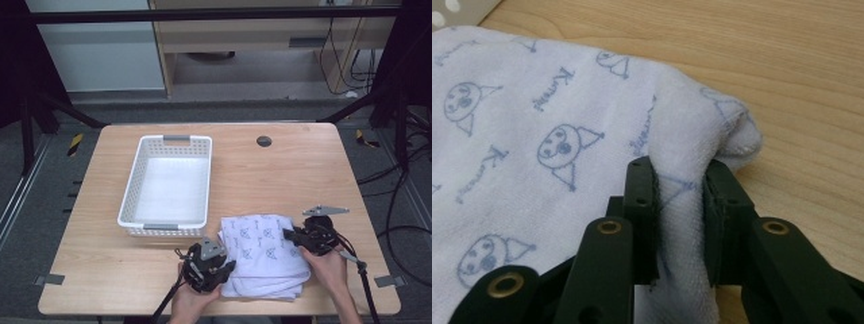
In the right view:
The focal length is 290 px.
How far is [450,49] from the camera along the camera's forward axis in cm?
15.1

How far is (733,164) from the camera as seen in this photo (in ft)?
0.319

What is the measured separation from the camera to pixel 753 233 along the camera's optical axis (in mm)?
66

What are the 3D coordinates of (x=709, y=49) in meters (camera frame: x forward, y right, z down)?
(0.156, 0.033, -0.060)

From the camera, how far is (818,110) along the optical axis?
0.127 metres

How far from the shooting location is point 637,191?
2.98 inches

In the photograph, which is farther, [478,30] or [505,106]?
[478,30]

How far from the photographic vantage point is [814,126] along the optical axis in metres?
0.124

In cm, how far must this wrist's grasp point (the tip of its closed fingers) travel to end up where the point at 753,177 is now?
3.5

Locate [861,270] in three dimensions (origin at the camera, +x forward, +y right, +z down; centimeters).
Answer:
(9.8, 7.2, 3.6)

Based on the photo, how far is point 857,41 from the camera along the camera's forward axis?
0.137 meters

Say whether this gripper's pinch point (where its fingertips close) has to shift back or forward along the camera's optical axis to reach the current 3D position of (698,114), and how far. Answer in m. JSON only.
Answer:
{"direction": "back", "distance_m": 0.027}

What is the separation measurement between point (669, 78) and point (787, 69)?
0.072 m

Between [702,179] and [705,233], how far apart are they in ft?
0.049

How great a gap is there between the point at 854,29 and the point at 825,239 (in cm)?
10.6

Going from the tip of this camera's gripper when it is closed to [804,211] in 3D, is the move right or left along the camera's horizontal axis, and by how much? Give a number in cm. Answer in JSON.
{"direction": "right", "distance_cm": 5.0}

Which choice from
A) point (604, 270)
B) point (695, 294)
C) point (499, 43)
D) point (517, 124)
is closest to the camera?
point (604, 270)

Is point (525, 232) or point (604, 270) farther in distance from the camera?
point (525, 232)

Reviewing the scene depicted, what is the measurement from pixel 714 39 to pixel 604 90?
0.079 metres

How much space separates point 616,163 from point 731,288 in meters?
0.053

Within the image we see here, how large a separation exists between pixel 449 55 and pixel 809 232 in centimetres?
18.2

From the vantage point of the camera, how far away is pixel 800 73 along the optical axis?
0.449 feet

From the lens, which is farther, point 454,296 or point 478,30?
point 478,30

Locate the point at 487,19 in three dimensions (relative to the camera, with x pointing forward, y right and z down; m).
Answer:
(0.220, -0.121, -0.108)

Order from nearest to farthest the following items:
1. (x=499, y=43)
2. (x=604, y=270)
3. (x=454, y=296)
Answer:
(x=604, y=270) < (x=454, y=296) < (x=499, y=43)

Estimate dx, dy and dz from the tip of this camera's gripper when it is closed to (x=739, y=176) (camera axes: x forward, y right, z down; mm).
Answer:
(9, 28, -1)

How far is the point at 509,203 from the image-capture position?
0.099m
